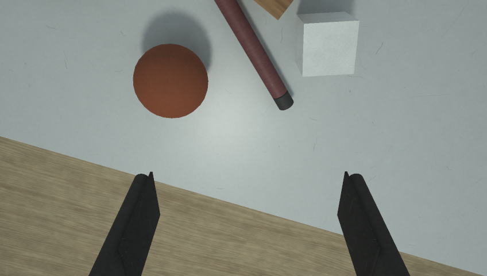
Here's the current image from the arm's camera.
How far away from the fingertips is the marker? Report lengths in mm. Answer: approximately 167 mm
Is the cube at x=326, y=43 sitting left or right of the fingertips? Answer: right
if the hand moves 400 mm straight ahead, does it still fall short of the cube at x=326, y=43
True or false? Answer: false
